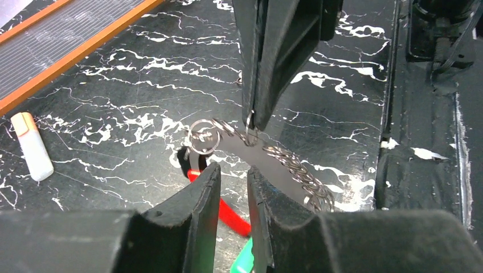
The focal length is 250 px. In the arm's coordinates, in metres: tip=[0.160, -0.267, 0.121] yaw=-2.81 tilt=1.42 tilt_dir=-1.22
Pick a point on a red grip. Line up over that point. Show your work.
Red grip: at (230, 218)
Where the gripper would land: (248, 213)
Offset right in the picture ~ -0.014 m
Offset up in the picture ~ -0.010 m
Picture right, in the arm's axes = (cos(yaw), sin(yaw)) = (cos(-2.81), sin(-2.81)) = (-0.946, -0.326)
Picture up, in the arm's axes = (-sin(yaw), cos(yaw)) = (0.326, -0.946)
Move = offset right * picture right + offset up * picture up = -0.014 * (-0.946, -0.326) + (-0.010) * (0.326, -0.946) = (0.010, 0.014) m
New position = tip + move = (0.160, -0.267) + (0.010, 0.014) = (0.170, -0.253) m
Length of the move = sqrt(0.010**2 + 0.014**2) = 0.017 m
Already lined up (within 0.02 m)? 0.017 < 0.02, so yes
